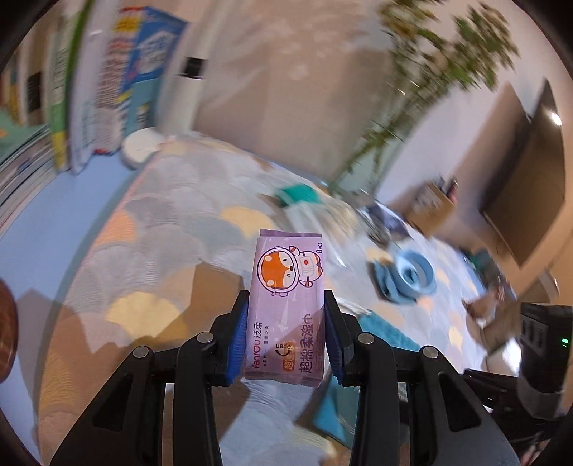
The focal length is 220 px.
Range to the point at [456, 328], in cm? 25.5 cm
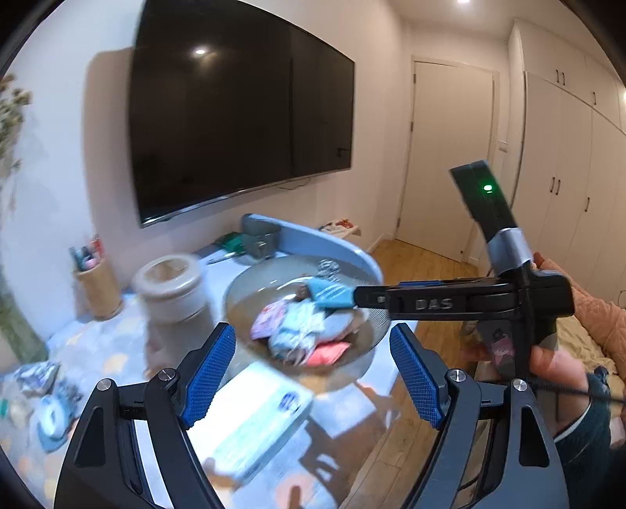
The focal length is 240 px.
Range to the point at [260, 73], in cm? 48.1 cm
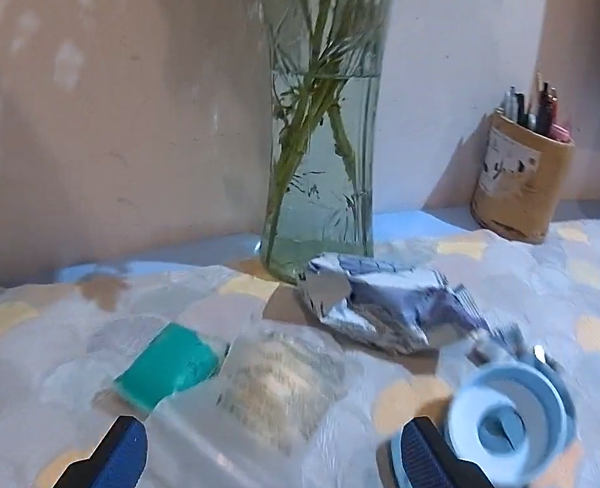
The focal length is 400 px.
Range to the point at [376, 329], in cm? 23.1 cm
